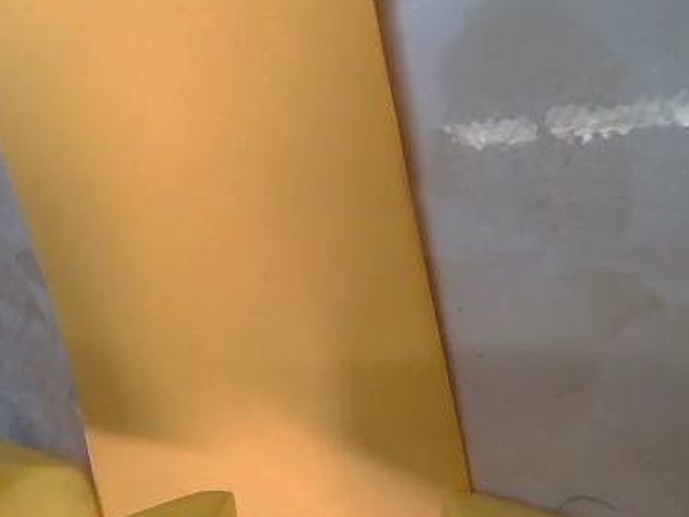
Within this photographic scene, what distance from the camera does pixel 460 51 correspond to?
0.253 ft

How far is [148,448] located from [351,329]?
0.209 feet

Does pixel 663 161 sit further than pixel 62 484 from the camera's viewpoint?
No

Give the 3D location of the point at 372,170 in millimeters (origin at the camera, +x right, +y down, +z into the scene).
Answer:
(3, -10, 87)

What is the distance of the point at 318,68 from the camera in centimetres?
8.9

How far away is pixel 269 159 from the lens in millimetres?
98

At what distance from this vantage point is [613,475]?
3.04 inches

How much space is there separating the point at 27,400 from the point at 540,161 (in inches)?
5.78

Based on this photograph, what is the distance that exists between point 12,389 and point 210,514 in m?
0.119

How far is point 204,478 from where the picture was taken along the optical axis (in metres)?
0.129

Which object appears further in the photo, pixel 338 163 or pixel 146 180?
pixel 146 180

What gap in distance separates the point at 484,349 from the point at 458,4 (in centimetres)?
3.8

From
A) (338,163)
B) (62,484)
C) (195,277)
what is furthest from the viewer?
(62,484)

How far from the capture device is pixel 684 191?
66 mm

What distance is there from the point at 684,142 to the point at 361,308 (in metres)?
0.044

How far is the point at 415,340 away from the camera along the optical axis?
8.9 centimetres

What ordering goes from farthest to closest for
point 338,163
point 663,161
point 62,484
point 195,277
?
point 62,484, point 195,277, point 338,163, point 663,161

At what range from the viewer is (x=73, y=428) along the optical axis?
0.162 m

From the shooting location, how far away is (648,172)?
6.7cm

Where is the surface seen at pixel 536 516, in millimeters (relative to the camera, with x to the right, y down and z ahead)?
(21, 29, 82)

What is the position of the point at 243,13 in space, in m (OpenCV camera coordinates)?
(-0.013, -0.032, 0.095)

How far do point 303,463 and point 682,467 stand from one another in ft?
0.181

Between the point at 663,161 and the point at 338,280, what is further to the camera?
the point at 338,280
